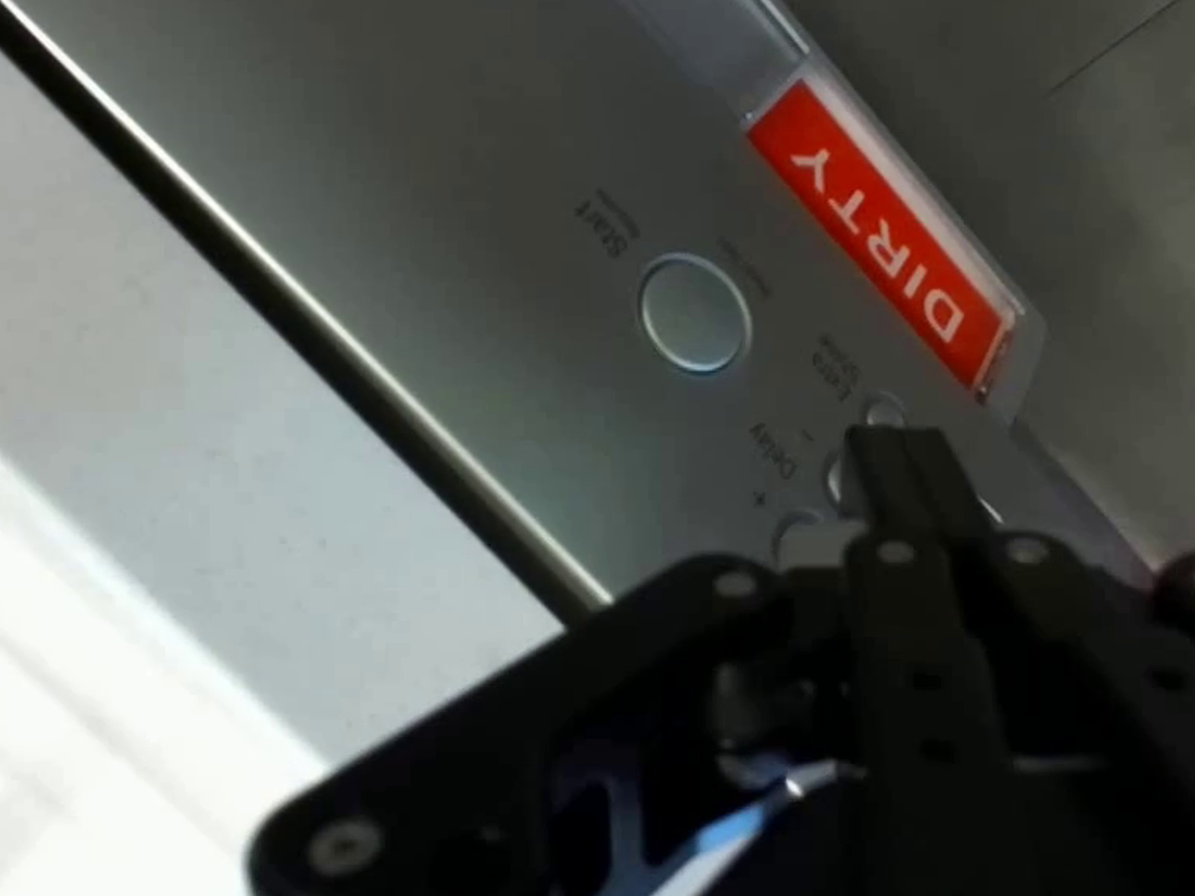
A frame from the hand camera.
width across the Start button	2 centimeters
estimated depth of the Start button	20 centimeters
